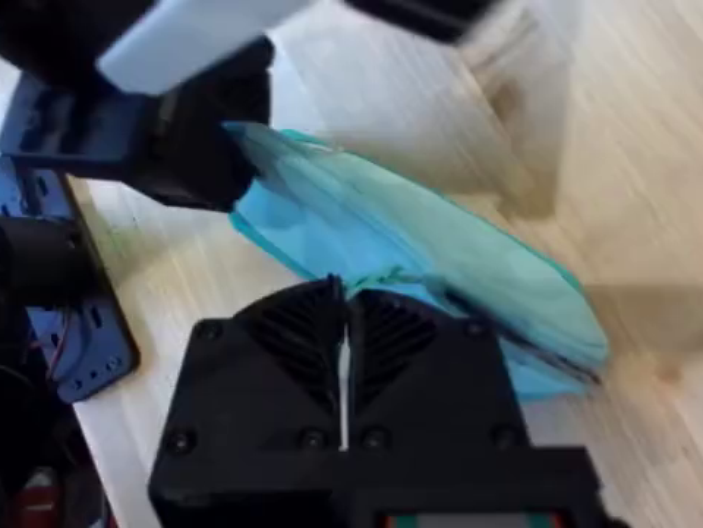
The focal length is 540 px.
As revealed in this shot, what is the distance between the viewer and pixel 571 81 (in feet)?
1.007

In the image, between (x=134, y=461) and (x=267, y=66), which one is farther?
(x=134, y=461)

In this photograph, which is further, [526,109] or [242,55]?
[526,109]

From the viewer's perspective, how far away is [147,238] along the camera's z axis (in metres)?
0.383

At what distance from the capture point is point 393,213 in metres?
0.244

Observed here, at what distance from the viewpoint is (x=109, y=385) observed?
380 millimetres

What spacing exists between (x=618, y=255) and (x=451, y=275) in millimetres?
114

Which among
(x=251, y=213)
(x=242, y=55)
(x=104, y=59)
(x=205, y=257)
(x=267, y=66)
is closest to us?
(x=104, y=59)

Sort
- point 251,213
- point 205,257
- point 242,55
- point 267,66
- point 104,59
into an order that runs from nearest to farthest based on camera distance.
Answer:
point 104,59 → point 242,55 → point 267,66 → point 251,213 → point 205,257

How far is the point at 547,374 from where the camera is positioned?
0.834 ft

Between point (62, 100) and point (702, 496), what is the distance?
13.53 inches

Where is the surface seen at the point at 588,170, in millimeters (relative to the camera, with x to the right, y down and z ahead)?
(132, -52, 302)

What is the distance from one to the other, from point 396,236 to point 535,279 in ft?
0.220

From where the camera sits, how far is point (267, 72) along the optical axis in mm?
258

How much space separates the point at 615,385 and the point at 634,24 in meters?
0.199

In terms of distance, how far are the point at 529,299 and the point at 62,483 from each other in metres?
1.540

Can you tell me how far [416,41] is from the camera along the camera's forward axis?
33.3 cm

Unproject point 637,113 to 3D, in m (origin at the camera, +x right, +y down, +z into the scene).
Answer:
(0.157, -0.083, 0.297)

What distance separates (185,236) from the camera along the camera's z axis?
0.374 m

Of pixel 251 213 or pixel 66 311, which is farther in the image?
pixel 66 311

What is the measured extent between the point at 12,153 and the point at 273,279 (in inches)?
7.37

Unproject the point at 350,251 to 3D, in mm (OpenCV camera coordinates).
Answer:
(0, -6, 273)

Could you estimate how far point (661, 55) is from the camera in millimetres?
295
